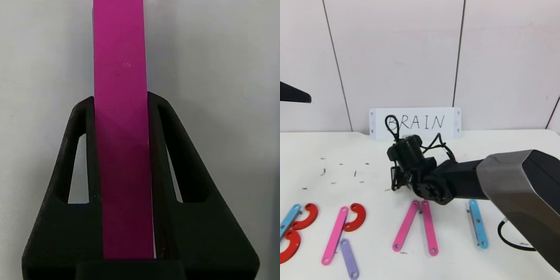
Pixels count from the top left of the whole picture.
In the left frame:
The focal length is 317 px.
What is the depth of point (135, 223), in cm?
11.6
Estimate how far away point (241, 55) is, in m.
0.14
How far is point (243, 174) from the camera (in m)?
0.12
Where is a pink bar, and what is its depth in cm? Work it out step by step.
Pixel: (120, 101)
Endpoints: (94, 109), (147, 107)
Apparent span = √((147 − 94)² + (109 − 107)²) = 53 px
True span ≈ 2.0 cm
Distance from the camera = focal length × true span / apparent span = 317 × 2.0 / 53 = 12.0 cm
